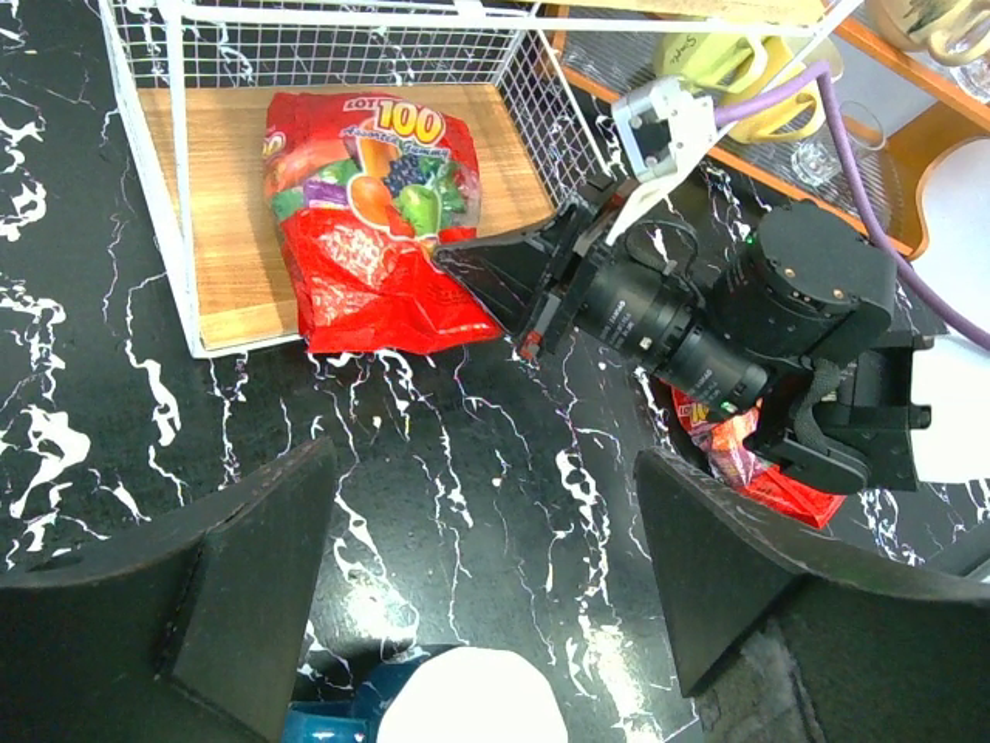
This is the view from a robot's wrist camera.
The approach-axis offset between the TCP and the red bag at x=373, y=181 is 9.8 in.
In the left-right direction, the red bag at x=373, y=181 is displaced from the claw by 3.0 in to the left.
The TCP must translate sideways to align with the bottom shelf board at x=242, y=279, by 6.3 in to the left.
